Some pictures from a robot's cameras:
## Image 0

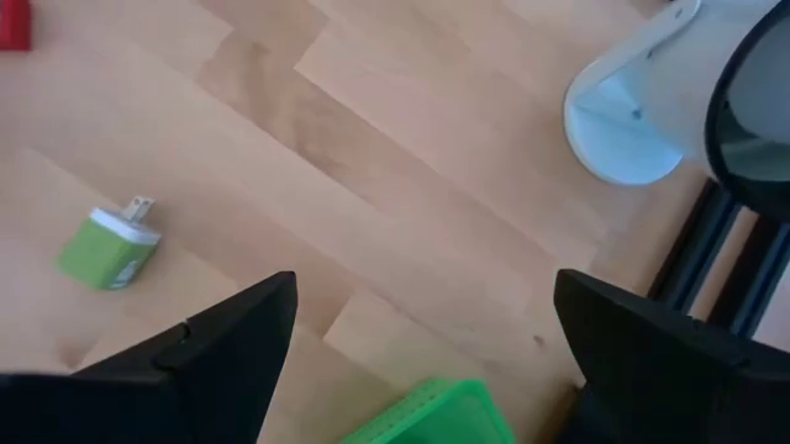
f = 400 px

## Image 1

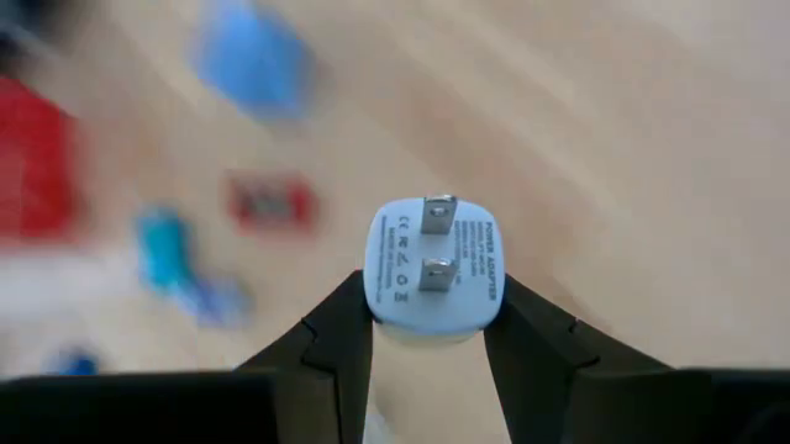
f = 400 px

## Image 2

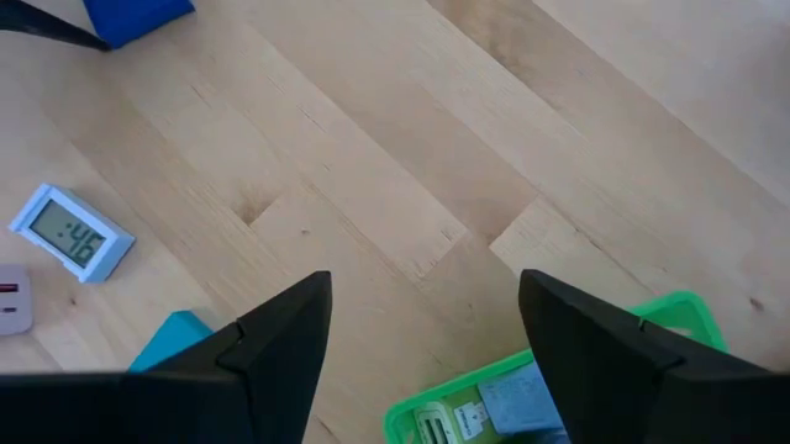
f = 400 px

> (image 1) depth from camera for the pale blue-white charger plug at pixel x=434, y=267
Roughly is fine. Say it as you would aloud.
eight centimetres
